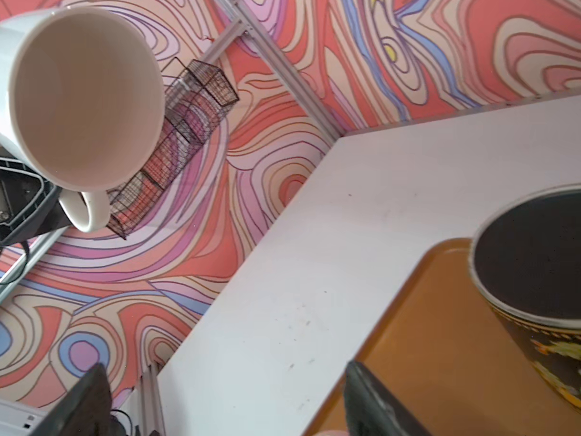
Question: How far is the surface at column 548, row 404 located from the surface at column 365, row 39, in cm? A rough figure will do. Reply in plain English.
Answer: The surface at column 548, row 404 and the surface at column 365, row 39 sit about 57 centimeters from each other.

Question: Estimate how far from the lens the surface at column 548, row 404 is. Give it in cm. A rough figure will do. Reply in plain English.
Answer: The distance from the camera to the surface at column 548, row 404 is 29 centimeters.

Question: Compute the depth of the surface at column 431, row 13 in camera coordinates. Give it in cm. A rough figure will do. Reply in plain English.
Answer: The surface at column 431, row 13 lies at roughly 54 centimeters from the camera.

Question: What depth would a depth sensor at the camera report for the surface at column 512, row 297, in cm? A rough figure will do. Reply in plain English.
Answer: The distance between the lens and the surface at column 512, row 297 is 23 centimeters.

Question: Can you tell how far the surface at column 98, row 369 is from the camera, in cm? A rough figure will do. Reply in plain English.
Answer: Looking through the camera, the surface at column 98, row 369 is about 8 centimeters away.

